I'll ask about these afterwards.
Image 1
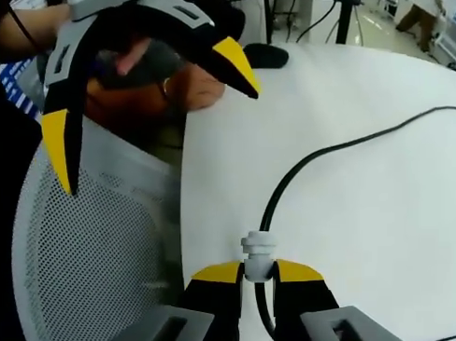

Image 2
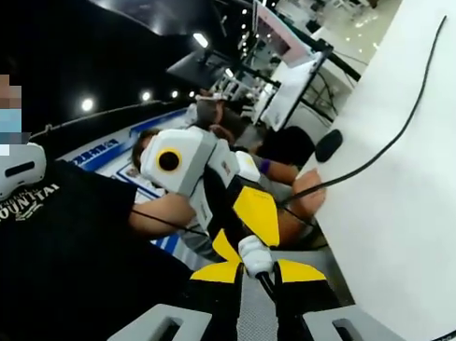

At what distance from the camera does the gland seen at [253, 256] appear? 11.2cm
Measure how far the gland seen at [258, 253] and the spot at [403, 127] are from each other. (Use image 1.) 32.8cm
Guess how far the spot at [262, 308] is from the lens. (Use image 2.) 24.4cm
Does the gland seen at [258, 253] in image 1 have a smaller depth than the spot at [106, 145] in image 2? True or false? True
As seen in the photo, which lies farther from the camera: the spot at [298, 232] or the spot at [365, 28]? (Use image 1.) The spot at [365, 28]
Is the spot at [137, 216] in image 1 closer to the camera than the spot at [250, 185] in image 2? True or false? False
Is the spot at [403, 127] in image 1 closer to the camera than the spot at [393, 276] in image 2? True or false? False
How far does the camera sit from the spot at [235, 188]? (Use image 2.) 15.4cm
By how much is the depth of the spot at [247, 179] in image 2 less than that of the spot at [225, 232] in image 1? 6.0cm
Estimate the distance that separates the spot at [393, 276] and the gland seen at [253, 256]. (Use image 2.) 21.6cm
